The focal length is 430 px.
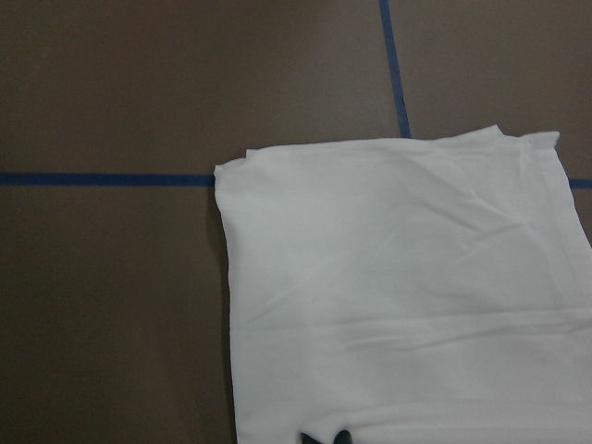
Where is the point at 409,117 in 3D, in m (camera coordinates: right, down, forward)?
(0.108, -0.102, 0.411)

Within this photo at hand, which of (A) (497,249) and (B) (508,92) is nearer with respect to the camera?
(A) (497,249)

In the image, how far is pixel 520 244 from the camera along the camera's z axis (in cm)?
38.8

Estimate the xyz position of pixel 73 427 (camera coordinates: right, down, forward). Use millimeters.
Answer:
(-154, 140, 295)

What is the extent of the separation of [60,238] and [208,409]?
171 millimetres

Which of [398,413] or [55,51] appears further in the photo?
[55,51]

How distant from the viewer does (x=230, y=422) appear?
12.25 inches

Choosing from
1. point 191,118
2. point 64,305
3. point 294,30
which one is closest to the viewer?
point 64,305

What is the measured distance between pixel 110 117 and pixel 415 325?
1.011ft

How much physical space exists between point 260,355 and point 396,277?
0.421ft

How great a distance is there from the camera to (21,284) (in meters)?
0.317

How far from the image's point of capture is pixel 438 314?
0.356m

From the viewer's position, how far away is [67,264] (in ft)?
1.068

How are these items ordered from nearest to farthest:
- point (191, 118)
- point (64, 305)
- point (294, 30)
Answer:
point (64, 305)
point (191, 118)
point (294, 30)

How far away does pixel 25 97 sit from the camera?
35.9cm

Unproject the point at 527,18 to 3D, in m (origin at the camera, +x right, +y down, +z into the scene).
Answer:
(0.255, -0.227, 0.472)

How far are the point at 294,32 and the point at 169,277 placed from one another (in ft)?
0.860

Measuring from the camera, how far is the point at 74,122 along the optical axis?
35.9cm

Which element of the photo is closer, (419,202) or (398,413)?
(398,413)

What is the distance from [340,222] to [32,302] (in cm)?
24.4

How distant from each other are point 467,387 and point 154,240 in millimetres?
274

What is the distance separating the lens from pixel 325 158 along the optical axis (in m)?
0.379

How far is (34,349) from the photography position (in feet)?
1.006
